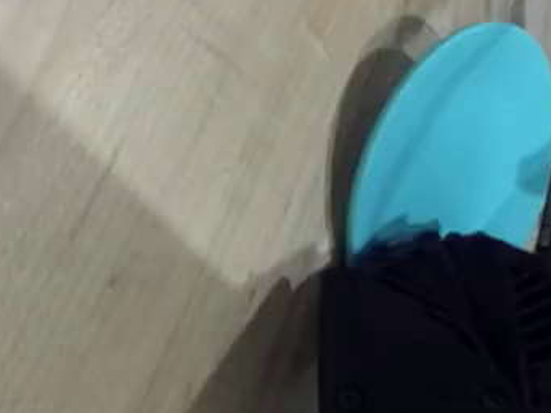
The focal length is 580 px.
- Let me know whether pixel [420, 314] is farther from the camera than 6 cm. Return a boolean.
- true
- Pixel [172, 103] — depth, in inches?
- 4.8 in
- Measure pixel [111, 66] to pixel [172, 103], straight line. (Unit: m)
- 0.016 m
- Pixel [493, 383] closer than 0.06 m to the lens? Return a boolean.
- false
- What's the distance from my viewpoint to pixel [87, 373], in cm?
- 11.1 cm
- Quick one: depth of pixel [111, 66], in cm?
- 10.9 cm
